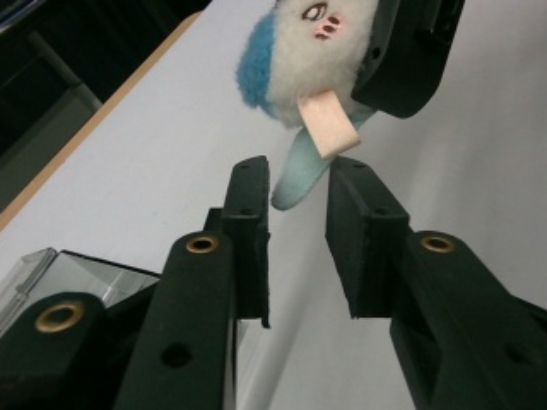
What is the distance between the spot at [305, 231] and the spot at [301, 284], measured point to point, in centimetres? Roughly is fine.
3 cm
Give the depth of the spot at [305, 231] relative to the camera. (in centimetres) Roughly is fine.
21 cm
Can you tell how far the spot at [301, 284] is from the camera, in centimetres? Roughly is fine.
19 cm
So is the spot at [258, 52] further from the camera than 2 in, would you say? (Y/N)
Y
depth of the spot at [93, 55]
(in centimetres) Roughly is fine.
211 cm
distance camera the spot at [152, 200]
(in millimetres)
299 mm
